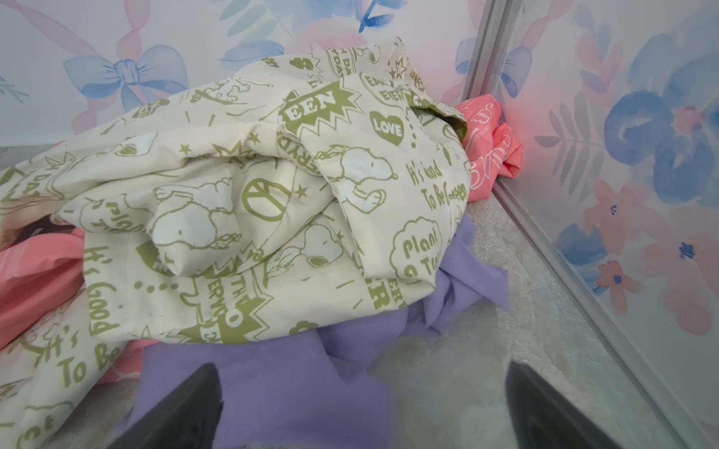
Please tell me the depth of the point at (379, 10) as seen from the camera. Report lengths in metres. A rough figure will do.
0.40 m

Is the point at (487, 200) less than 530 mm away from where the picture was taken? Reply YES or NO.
YES

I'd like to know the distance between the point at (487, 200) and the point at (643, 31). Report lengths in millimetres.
196 mm

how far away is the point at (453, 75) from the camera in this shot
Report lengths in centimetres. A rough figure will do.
48 cm

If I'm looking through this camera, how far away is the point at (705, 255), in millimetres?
233 mm

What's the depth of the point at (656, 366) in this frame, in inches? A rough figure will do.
11 in

